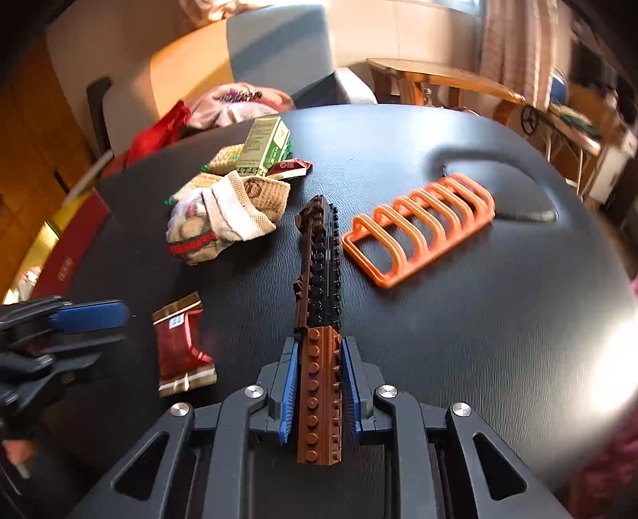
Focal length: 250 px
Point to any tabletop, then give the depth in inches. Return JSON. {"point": [439, 359], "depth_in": 5}
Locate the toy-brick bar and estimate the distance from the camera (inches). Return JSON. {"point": [319, 280], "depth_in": 5}
